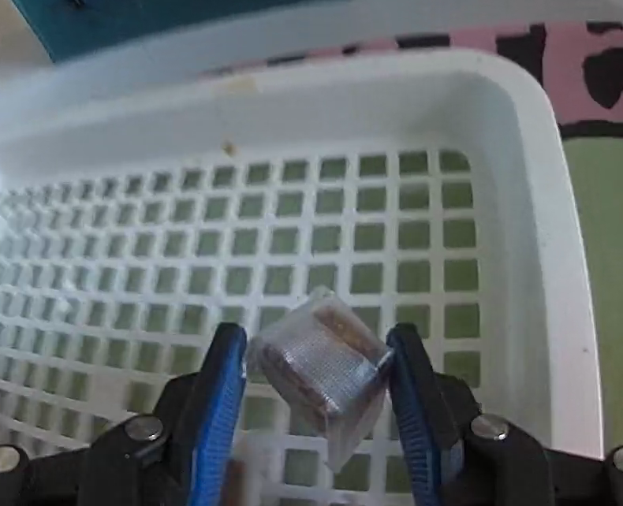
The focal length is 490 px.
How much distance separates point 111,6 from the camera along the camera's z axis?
293 millimetres

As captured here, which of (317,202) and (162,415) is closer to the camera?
(162,415)

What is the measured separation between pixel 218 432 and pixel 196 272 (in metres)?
0.10

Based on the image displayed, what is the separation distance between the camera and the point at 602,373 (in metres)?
0.13

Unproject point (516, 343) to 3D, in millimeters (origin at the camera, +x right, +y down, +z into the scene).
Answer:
(58, 27, 128)

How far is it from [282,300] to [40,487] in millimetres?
106

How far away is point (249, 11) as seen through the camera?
28.5 cm

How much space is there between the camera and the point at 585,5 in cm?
20.4

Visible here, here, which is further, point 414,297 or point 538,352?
point 414,297

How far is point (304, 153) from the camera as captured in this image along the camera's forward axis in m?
0.19

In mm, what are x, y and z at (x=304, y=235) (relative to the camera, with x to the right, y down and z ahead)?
(-3, -6, 173)

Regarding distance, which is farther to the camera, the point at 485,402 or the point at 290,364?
the point at 485,402

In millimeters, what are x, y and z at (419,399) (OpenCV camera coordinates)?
(21, 29, 89)

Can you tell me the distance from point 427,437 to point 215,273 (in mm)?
115

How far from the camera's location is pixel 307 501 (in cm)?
12.9

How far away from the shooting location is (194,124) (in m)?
0.20

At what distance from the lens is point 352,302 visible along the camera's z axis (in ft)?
0.51

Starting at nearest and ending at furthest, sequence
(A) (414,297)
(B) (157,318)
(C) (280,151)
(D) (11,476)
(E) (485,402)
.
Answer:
(D) (11,476), (E) (485,402), (A) (414,297), (B) (157,318), (C) (280,151)

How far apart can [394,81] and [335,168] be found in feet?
0.13

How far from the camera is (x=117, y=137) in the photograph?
0.692ft

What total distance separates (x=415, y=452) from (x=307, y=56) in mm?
217

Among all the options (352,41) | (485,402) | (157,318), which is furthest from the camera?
(352,41)

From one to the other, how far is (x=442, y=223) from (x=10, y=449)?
0.463 ft
